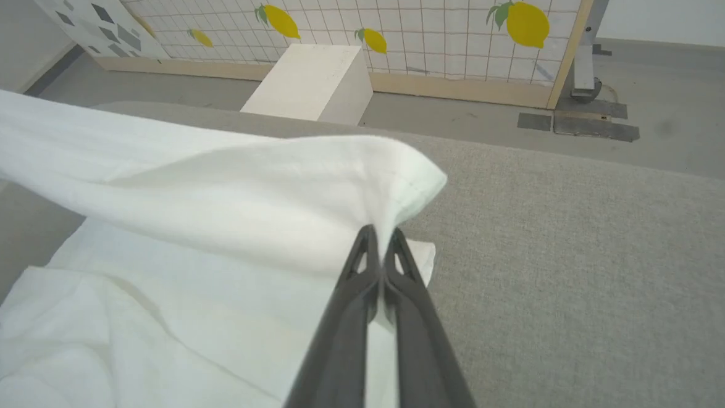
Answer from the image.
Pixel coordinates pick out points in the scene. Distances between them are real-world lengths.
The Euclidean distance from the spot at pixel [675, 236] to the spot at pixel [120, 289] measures 42 centimeters.
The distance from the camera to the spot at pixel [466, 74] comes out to 72 centimeters.
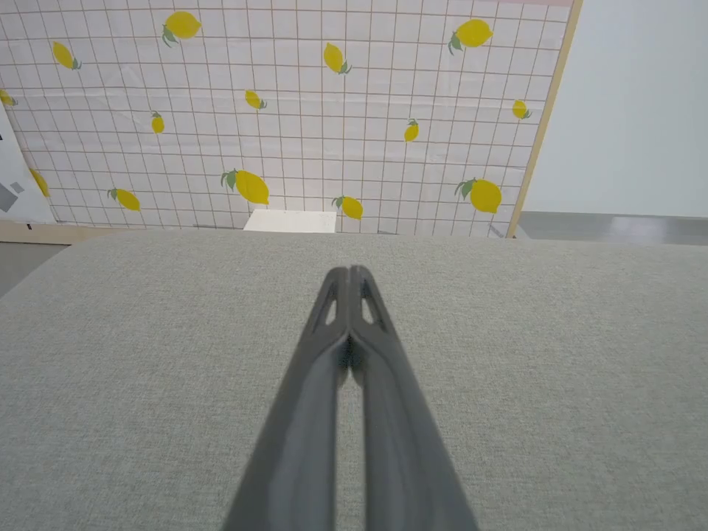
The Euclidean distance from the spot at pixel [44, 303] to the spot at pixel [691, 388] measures 52 centimeters.
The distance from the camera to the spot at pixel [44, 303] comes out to 31 centimeters.
